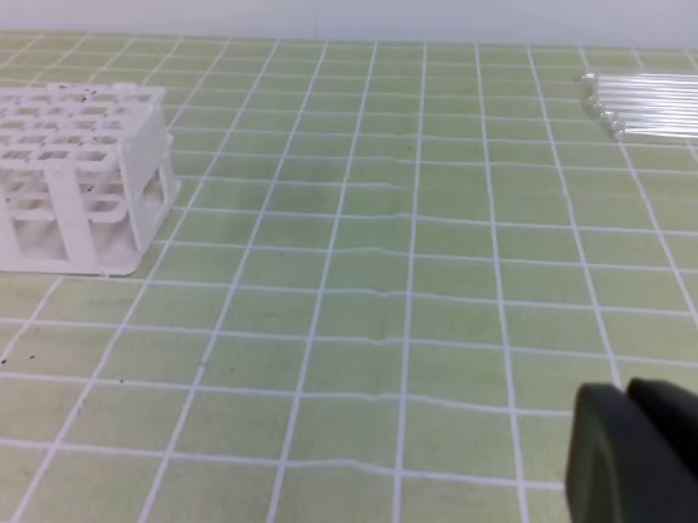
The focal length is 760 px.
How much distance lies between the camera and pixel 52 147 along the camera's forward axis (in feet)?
1.309

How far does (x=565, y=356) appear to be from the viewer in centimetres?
36.2

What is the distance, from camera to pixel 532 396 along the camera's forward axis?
33.9cm

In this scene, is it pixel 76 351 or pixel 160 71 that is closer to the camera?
pixel 76 351

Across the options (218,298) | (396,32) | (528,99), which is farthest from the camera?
(396,32)

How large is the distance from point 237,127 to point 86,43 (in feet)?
0.844

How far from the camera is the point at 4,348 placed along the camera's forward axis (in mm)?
367

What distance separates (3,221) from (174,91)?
276 mm

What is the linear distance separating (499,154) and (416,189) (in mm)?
80

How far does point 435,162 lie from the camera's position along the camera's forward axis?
1.741ft

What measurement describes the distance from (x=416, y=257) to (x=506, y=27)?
398 mm

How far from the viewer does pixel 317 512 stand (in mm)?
288

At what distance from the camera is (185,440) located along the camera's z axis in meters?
0.318

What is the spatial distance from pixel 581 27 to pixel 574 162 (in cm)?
26.8

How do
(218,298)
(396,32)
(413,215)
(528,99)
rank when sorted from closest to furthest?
(218,298), (413,215), (528,99), (396,32)

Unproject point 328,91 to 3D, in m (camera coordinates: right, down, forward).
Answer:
(-0.017, -0.142, 0.643)

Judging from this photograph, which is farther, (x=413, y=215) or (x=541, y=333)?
(x=413, y=215)

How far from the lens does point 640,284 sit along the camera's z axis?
41.0 cm

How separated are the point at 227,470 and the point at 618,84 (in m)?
0.495

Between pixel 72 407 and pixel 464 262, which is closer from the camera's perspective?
pixel 72 407

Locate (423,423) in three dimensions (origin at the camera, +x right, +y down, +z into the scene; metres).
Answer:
(0.032, 0.069, 0.326)

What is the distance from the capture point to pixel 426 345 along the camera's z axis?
368 mm

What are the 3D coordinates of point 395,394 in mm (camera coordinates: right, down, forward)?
(21, 59, 341)
